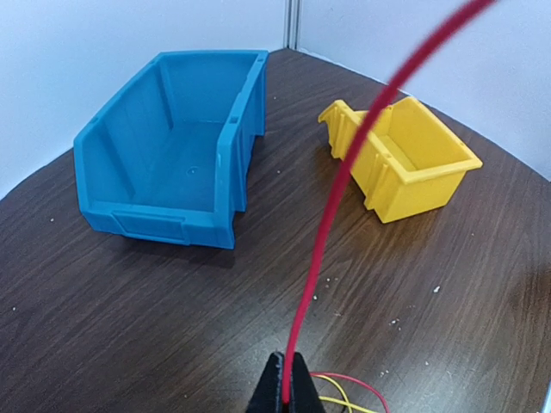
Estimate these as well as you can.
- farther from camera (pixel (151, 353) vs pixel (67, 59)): Pixel (67, 59)
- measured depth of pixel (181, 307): 238 mm
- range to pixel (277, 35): 634 mm
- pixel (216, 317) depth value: 234 mm
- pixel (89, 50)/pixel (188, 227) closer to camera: Pixel (188, 227)
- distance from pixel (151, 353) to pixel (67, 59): 428 mm
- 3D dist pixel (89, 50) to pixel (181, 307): 412 mm
